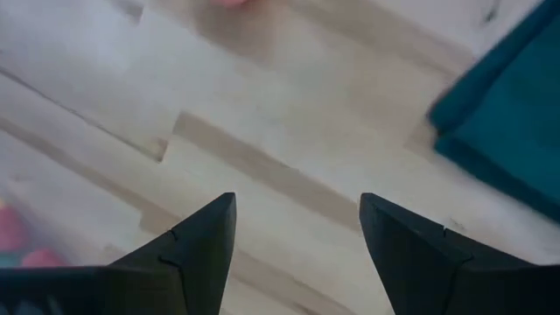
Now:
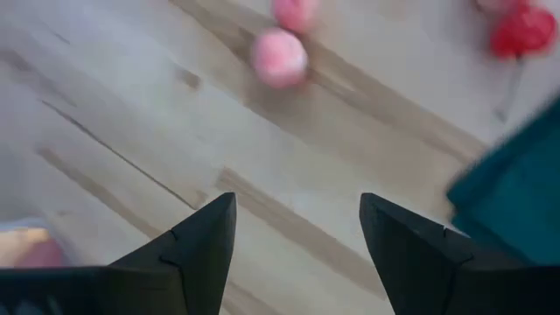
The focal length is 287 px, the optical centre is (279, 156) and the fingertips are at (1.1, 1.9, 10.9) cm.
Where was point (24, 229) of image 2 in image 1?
out of view
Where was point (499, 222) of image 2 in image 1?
[485, 141]
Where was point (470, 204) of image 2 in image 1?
[454, 124]
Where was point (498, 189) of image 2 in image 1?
[485, 103]
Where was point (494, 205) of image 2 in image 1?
[481, 121]
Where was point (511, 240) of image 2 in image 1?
[499, 159]
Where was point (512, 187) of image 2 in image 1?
[500, 99]
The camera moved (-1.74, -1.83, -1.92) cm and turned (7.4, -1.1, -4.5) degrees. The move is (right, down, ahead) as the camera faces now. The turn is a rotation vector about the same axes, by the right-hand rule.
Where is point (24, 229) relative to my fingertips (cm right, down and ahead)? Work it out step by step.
In image 1: out of view, so can't triangulate
Depth by eye ~ 23.9 cm
Right of the camera ~ -21.6 cm
Down from the camera ~ 6.2 cm
Offset = (right, down, depth) - fingertips = (-21.6, 6.2, 23.9) - (1.1, 1.9, 10.9) = (-22.7, 4.3, 13.0) cm
Between the fingers? no
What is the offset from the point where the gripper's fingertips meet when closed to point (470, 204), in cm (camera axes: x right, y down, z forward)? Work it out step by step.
In image 1: (454, 124)
Lens distortion: small
With the camera's turn undone = (454, 124) rotated by (-7.4, 1.1, 4.5) degrees = (462, 175)
Parallax in y = 175 - 204 = -29 px
Pixels from centre = 175 - 156 = 19 px
Depth = (focal length * move down - pixels from centre * move ahead) / parallax = (287 * (-1.83) - 19 * (-1.92)) / (-29) = (-525.21 - (-36.48)) / (-29) = -488.73 / (-29) = 16.9 cm
Right of the camera = (x - centre x) * depth / focal length = (470 - 279) * 16.9 / 287 = 11.2 cm
Down from the camera = (y - centre y) * depth / focal length = (204 - 156) * 16.9 / 287 = 2.8 cm
Offset = (right, down, depth) - fingertips = (11.2, 2.8, 16.9) - (1.1, 1.9, 10.9) = (10.1, 0.9, 6.0) cm
Between the fingers? no
